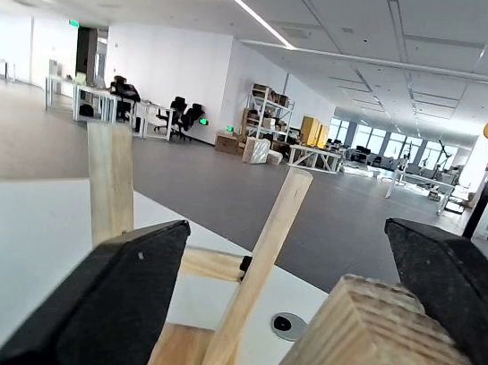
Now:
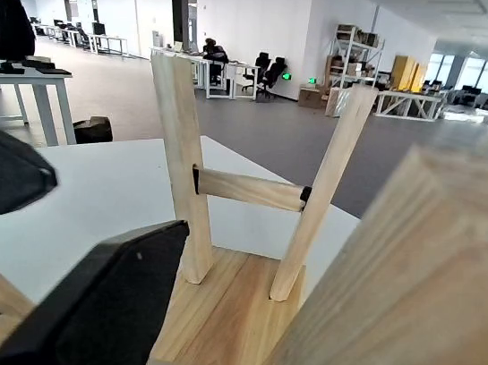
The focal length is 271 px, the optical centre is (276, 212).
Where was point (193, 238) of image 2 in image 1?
hidden
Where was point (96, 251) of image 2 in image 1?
on the gripper
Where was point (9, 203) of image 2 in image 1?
moved
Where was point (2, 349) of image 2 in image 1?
on the gripper
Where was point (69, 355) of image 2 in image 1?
on the gripper
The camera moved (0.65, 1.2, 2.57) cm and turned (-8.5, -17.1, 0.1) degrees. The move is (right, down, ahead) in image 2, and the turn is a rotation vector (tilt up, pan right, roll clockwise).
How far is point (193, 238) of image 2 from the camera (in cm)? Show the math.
Same point in image 1: hidden, so can't triangulate
Depth ≈ 26.0 cm
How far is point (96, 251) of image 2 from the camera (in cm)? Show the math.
Same point in image 1: it moves with the camera, so can't triangulate
Depth ≈ 6.6 cm
